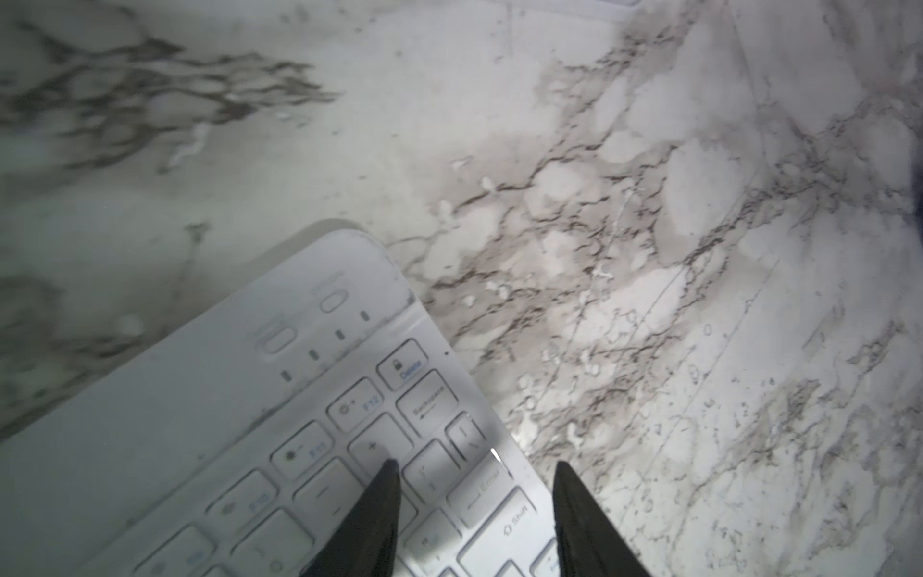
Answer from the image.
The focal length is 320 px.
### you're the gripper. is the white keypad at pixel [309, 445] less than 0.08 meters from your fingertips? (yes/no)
Yes

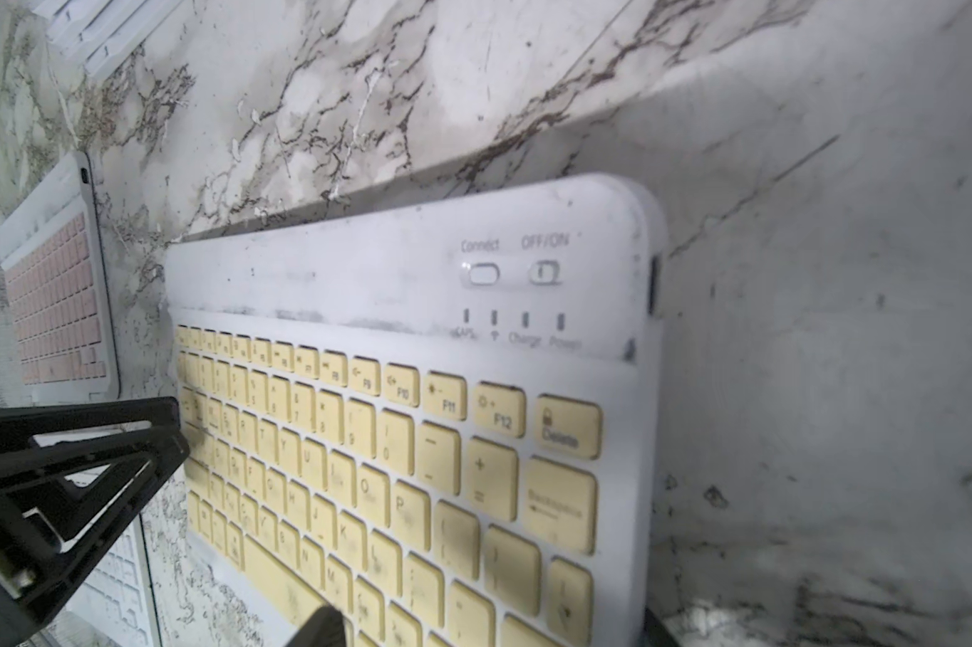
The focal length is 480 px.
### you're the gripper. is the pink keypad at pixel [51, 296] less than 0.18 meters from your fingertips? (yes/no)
No

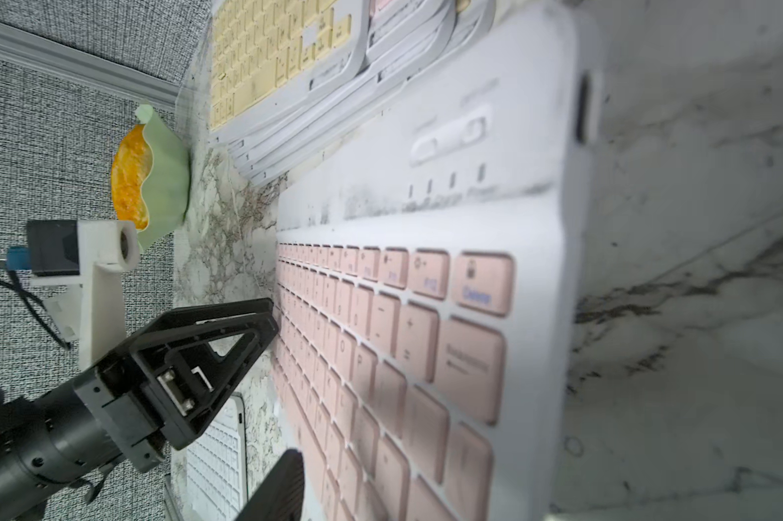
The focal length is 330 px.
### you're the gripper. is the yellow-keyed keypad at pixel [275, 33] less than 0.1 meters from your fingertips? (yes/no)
No

